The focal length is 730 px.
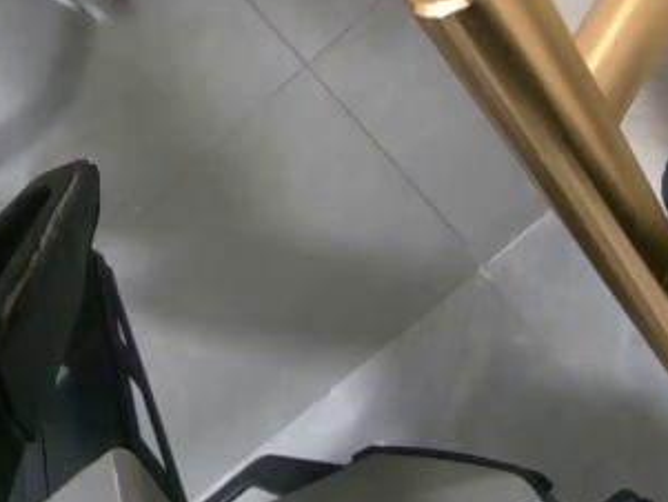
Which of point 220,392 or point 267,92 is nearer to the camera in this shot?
point 267,92

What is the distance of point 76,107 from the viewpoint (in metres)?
0.619

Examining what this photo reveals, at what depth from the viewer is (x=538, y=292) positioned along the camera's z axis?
2.817 feet

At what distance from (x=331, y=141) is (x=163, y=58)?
0.600 feet

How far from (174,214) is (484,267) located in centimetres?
38.8

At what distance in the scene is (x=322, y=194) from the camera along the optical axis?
752 millimetres

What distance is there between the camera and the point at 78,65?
594 millimetres

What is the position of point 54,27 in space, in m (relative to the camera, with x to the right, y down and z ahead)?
(-0.224, -0.179, 0.569)

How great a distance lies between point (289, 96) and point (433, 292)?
34.7 centimetres

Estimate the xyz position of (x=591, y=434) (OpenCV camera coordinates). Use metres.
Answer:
(0.259, 0.183, 0.752)

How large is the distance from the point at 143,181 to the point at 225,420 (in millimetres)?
403

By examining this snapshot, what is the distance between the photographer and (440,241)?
2.766 ft

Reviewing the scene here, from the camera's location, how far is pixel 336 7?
0.614m

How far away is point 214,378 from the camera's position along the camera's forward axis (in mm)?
901

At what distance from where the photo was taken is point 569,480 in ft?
2.462

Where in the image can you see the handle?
[553,163]

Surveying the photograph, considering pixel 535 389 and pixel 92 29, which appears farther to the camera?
pixel 535 389
